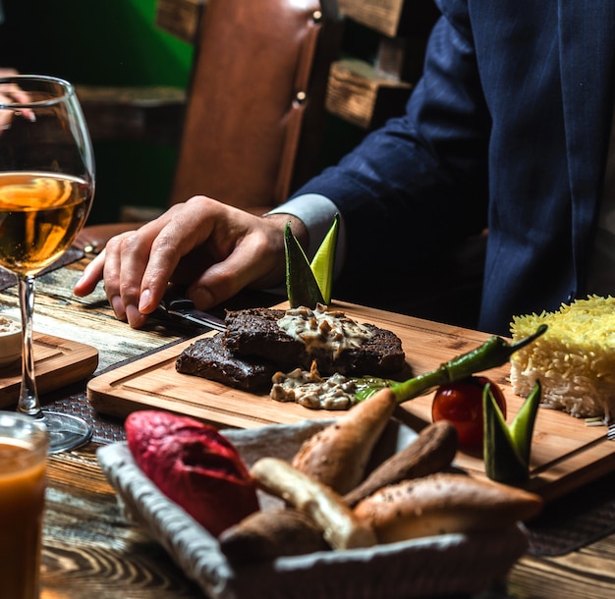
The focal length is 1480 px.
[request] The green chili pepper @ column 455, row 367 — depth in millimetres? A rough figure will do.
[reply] 917 millimetres
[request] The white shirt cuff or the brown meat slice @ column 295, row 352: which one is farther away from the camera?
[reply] The white shirt cuff
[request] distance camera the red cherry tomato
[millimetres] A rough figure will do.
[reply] 894 millimetres
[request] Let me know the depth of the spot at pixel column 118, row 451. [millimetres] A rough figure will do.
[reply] 758 millimetres
